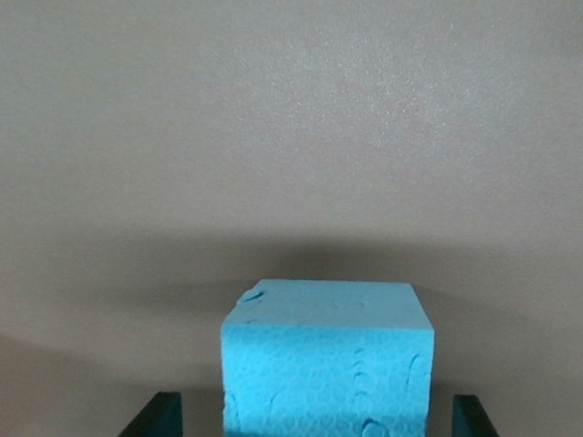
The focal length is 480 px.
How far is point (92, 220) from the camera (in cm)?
18.6
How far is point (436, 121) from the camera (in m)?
0.184
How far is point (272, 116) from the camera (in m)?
0.183
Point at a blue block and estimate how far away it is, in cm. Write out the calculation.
Location: (326, 359)
Edges: (225, 398), (427, 398)
Apparent size = 427 - 225 = 202 px
Actual size ≈ 5.5 cm
Distance = focal length * actual size / apparent size = 480 * 5.5 / 202 = 13.1 cm
